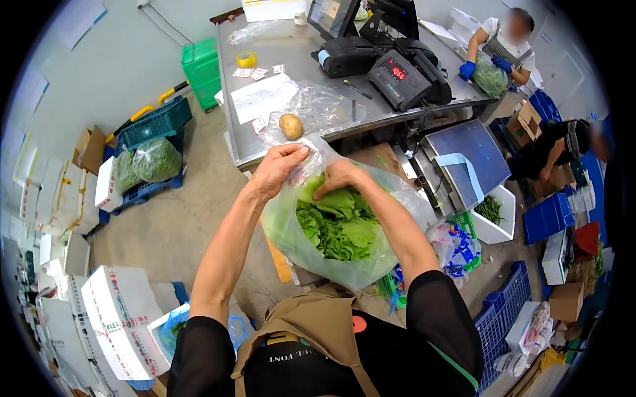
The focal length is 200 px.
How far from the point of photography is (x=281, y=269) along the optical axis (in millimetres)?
1332

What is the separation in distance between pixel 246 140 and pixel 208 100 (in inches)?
58.02

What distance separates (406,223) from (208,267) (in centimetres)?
36.2

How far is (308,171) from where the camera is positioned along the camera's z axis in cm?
36.2

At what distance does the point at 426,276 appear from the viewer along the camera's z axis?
0.276 metres

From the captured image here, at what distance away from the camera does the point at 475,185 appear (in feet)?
2.703

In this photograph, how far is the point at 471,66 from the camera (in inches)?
29.19

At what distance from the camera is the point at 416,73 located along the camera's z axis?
0.587 metres

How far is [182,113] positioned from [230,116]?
3.756ft

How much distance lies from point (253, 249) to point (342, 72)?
4.062 feet

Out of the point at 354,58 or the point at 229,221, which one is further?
the point at 354,58

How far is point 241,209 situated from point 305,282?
0.517m

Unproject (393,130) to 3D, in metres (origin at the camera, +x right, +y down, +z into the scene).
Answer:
(0.459, -0.384, 1.002)

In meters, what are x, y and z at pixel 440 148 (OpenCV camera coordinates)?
(0.701, -0.277, 0.900)

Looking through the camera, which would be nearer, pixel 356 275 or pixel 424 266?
pixel 424 266

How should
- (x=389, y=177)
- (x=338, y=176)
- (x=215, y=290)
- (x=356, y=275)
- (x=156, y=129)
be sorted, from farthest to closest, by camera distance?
(x=156, y=129)
(x=389, y=177)
(x=356, y=275)
(x=338, y=176)
(x=215, y=290)

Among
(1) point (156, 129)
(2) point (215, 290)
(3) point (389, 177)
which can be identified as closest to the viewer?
(2) point (215, 290)

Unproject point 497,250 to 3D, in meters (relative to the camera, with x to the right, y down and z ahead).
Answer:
(1.788, 0.469, 1.271)

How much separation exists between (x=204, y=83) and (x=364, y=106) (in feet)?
5.269

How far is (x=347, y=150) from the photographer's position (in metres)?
1.233

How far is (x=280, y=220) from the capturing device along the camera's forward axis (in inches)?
18.26

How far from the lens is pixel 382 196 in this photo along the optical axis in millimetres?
386

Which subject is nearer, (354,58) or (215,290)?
(215,290)
